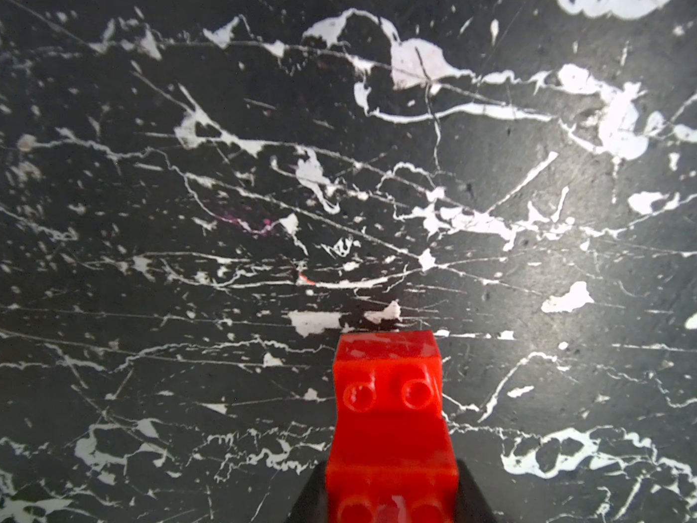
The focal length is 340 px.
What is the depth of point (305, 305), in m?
0.129
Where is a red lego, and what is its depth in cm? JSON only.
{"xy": [390, 468], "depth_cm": 7.4}
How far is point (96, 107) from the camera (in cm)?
10.9
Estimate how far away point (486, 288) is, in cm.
12.8
